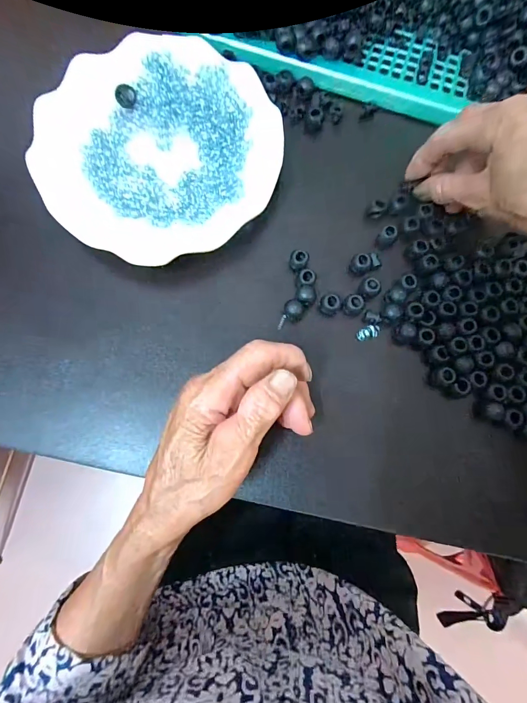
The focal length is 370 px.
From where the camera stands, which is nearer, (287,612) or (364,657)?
(364,657)

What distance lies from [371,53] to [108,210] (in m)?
0.26

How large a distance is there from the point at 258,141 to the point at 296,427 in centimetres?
22.1

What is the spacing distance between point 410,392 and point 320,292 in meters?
0.10

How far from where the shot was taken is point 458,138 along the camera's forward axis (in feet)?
0.82

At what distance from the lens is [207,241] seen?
272 millimetres

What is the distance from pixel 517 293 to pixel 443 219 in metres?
0.08

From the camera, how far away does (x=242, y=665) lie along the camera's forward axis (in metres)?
0.24

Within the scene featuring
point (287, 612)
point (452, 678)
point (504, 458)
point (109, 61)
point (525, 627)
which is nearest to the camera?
point (452, 678)

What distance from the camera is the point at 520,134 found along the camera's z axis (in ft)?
0.72

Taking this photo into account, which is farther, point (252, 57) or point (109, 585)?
point (252, 57)

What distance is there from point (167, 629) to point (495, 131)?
1.517 ft

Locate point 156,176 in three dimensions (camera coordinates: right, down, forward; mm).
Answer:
(-85, -139, 291)

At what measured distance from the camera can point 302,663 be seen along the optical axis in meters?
0.26

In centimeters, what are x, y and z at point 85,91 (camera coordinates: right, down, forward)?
(-14.2, -20.6, 29.1)

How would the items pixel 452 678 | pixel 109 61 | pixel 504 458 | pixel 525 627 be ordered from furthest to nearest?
pixel 525 627 > pixel 109 61 > pixel 504 458 > pixel 452 678

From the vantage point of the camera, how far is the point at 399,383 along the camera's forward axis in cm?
28.7

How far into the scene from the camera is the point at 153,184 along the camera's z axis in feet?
0.95

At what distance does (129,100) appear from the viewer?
295mm

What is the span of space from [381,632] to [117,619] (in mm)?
191

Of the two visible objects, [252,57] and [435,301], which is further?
[252,57]

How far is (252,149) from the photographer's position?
11.30 inches

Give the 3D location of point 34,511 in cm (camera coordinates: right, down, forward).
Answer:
(-65.8, 46.0, 105.5)
